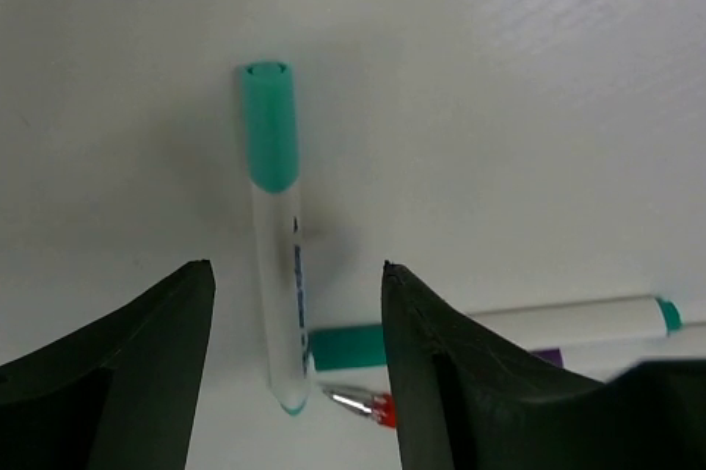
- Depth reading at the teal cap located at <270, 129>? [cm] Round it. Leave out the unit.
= 14
